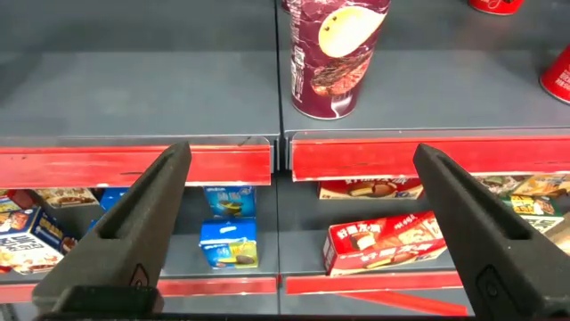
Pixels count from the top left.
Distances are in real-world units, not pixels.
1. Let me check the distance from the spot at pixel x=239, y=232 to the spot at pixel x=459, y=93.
383 mm
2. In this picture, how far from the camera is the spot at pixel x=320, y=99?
253 mm
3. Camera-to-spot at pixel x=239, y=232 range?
502 mm
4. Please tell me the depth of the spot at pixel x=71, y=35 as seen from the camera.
377 mm
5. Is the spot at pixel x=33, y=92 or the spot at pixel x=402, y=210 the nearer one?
the spot at pixel x=33, y=92
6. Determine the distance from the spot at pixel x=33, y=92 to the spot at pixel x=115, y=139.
124 mm
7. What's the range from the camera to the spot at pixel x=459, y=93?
295 mm
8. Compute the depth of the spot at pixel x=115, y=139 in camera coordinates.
278 mm
